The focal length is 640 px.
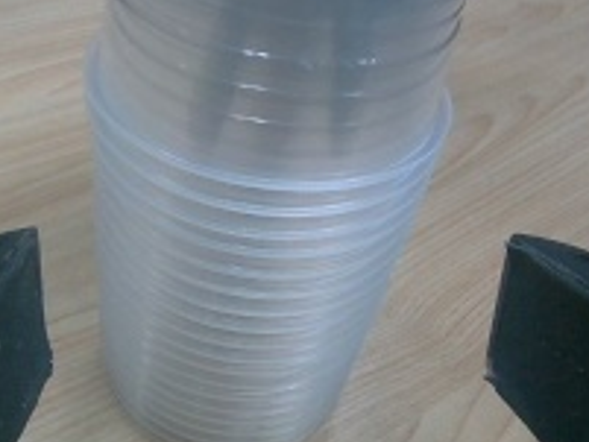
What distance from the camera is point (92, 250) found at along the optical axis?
20.7 cm

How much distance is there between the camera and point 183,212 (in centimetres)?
10.9

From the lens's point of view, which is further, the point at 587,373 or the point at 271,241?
the point at 271,241

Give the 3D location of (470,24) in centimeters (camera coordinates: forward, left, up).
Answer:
(39.8, -10.2, 11.6)

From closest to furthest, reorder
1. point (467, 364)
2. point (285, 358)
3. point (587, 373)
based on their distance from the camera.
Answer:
point (587, 373)
point (285, 358)
point (467, 364)

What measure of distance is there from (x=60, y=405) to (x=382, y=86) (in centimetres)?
12.0

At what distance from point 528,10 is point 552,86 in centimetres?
9.8

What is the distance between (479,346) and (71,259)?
0.440 ft

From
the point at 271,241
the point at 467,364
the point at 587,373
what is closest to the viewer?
the point at 587,373

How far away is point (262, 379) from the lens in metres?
0.14

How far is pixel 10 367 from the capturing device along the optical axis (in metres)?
0.08

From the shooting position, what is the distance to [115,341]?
150 millimetres

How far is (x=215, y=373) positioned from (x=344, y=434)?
55mm

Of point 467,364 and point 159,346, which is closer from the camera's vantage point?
point 159,346

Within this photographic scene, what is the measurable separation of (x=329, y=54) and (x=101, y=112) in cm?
4.2

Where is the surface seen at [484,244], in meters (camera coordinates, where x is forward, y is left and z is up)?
(0.248, -0.070, -0.009)

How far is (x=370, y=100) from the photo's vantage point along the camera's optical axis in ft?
0.34

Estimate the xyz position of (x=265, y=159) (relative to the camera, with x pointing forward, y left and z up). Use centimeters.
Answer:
(10.2, 0.5, 1.0)

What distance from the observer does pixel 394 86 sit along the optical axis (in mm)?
106

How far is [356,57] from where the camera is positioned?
0.10m

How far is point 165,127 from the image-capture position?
103 mm

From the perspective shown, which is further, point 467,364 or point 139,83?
point 467,364

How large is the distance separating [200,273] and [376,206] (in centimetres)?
3.4
